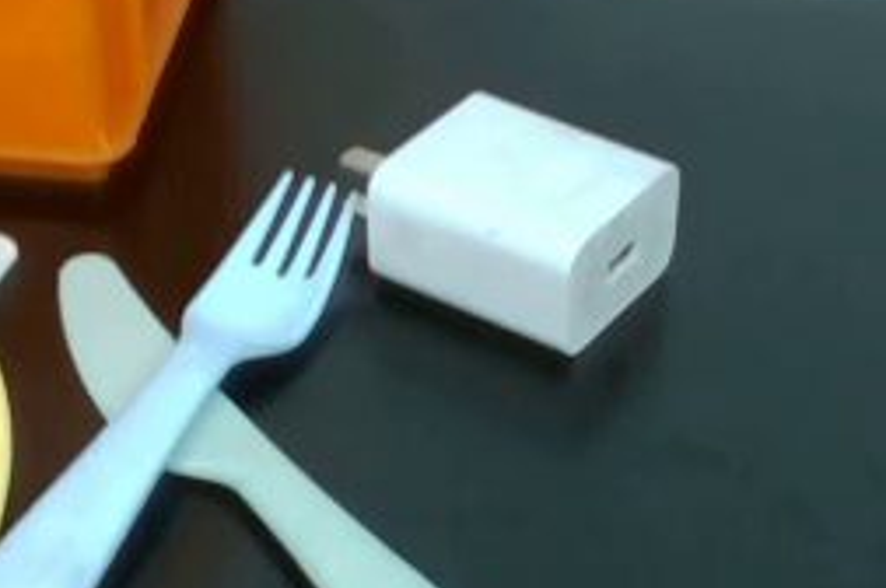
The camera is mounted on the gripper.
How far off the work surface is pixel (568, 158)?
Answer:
2.8 cm
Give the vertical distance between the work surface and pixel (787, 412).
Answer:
0.0 cm
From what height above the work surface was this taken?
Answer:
26.8 cm
